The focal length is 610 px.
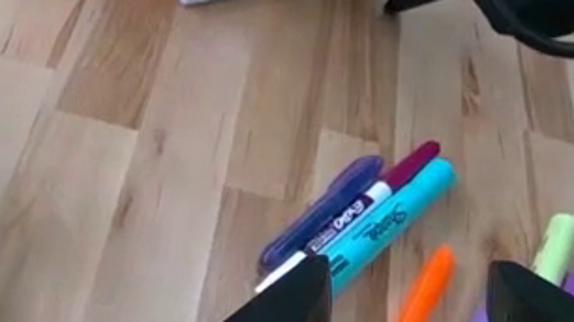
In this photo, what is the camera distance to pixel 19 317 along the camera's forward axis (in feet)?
0.812

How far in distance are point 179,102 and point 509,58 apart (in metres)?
0.229

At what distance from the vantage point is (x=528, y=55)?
41.5cm

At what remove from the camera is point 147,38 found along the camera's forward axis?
33.2 centimetres

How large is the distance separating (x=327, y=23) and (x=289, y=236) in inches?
5.92

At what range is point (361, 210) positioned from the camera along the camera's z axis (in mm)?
300

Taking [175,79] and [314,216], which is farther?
[175,79]

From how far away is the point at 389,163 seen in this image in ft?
1.095

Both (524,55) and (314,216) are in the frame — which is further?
(524,55)

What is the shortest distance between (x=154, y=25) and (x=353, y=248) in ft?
0.527

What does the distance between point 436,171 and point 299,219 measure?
0.267 ft

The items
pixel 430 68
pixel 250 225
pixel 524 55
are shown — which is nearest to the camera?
pixel 250 225

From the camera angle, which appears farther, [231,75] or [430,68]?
[430,68]

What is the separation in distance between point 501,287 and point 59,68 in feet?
0.868

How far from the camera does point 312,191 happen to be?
1.022ft

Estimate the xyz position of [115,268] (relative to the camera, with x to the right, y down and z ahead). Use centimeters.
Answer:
(-7.1, 4.6, 26.6)

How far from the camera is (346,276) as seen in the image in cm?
27.6

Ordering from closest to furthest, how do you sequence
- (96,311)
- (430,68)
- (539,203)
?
(96,311)
(539,203)
(430,68)

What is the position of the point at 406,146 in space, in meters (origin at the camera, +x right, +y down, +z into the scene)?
(0.069, -0.008, 0.343)

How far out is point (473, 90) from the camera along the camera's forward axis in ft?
1.253

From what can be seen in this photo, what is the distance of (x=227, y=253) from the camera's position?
283 millimetres

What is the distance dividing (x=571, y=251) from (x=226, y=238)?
0.632 ft

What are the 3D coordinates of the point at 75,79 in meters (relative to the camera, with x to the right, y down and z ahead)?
(-0.099, -0.039, 0.308)
